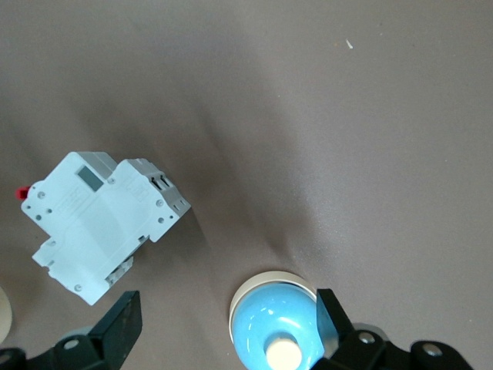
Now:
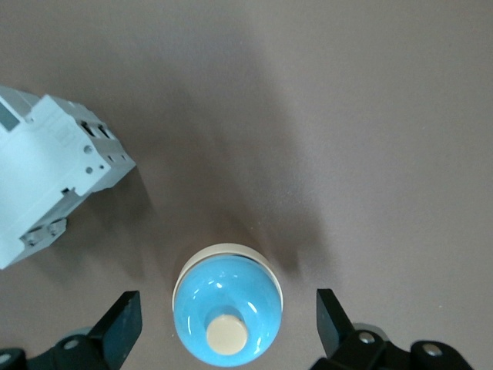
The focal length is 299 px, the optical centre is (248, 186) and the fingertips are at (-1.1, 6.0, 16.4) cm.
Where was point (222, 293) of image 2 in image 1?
[275, 319]
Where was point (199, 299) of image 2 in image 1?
[255, 325]
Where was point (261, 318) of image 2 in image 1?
[310, 338]
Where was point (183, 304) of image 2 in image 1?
[242, 331]
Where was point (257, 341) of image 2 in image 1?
[308, 360]
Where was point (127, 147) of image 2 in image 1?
[180, 189]
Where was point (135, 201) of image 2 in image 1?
[191, 236]
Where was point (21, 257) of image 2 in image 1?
[104, 293]
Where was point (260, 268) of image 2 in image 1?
[304, 292]
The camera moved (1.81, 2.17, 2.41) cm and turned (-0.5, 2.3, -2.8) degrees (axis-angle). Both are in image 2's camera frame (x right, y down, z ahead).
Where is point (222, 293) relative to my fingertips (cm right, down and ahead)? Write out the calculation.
Match in image 1: (275, 319)
Lens distortion: small
With the camera's turn undone = (275, 319) rotated by (0.5, -2.3, 2.8) degrees = (256, 316)
Disparity in x = 256 − 222 = 34 px
Pixels from centre = 256 − 248 = 8 px
Depth = (focal length × move right − pixels from centre × move ahead) ÷ disparity = (299 × 1.81 − 8 × 2.41) ÷ 34 = (541.19 − 19.28) ÷ 34 = 521.91 ÷ 34 = 15.4 cm
Right of the camera = (x − centre x) × depth ÷ focal length = (222 − 248) × 15.4 ÷ 299 = -1.3 cm
Down from the camera = (y − centre y) × depth ÷ focal length = (293 − 186) × 15.4 ÷ 299 = 5.5 cm
From the fingertips = (right, down, depth) − fingertips = (-1.3, 5.5, 15.4) − (-1.1, 6.0, 16.4) = (-0.2, -0.5, -1.0) cm
Between the fingers? yes
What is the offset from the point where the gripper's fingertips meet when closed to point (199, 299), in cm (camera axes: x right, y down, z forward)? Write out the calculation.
Match in image 1: (255, 325)
Lens distortion: small
With the camera's turn undone = (255, 325) rotated by (0.5, -2.3, 2.8) degrees = (236, 322)
Disparity in x = 236 − 199 = 37 px
Pixels from centre = 236 − 248 = -12 px
Depth = (focal length × move right − pixels from centre × move ahead) ÷ disparity = (299 × 1.81 − (-12) × 2.41) ÷ 37 = (541.19 − (-28.92)) ÷ 37 = 570.11 ÷ 37 = 15.4 cm
Right of the camera = (x − centre x) × depth ÷ focal length = (199 − 248) × 15.4 ÷ 299 = -2.5 cm
Down from the camera = (y − centre y) × depth ÷ focal length = (299 − 186) × 15.4 ÷ 299 = 5.8 cm
From the fingertips = (right, down, depth) − fingertips = (-2.5, 5.8, 15.4) − (-1.1, 6.0, 16.4) = (-1.4, -0.2, -1.0) cm
Between the fingers? yes
